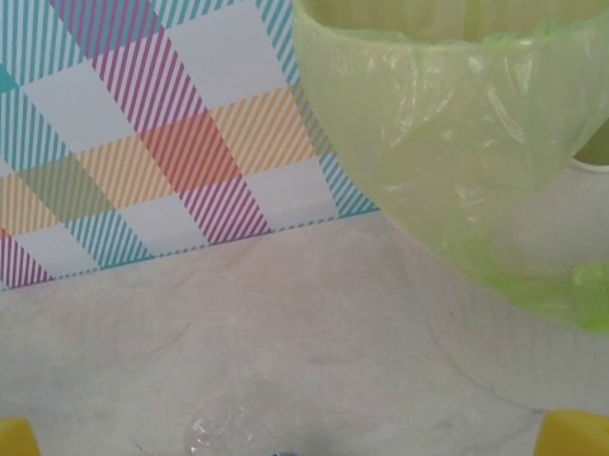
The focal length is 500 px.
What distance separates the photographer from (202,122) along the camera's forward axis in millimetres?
519

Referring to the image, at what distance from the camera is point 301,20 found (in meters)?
0.226

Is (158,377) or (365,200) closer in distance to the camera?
(158,377)

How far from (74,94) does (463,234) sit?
1.459ft

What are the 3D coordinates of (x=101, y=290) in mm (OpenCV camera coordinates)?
(-267, 82, 637)

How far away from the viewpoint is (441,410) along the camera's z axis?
0.386 meters

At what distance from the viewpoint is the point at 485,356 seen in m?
0.337

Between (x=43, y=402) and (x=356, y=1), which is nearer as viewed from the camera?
(x=356, y=1)

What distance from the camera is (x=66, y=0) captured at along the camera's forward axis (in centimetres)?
43.8

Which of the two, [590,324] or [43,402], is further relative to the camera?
[43,402]

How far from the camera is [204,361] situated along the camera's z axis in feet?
1.629

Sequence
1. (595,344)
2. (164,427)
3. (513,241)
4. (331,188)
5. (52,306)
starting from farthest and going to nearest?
1. (52,306)
2. (331,188)
3. (164,427)
4. (595,344)
5. (513,241)

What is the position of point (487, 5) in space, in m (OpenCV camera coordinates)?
(0.132, -0.161, 0.375)

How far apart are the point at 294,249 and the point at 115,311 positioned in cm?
23.5

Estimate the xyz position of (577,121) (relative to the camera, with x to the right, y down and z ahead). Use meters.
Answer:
(0.084, -0.033, 0.160)

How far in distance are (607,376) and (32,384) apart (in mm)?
566

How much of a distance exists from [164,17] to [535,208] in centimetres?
37.7

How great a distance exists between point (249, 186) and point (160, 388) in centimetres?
24.0

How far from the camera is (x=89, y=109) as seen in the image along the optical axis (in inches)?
20.25

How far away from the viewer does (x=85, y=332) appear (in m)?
0.587

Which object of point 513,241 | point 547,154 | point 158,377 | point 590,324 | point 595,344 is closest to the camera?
point 547,154

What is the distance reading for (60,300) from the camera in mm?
650

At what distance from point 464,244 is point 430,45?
82 millimetres
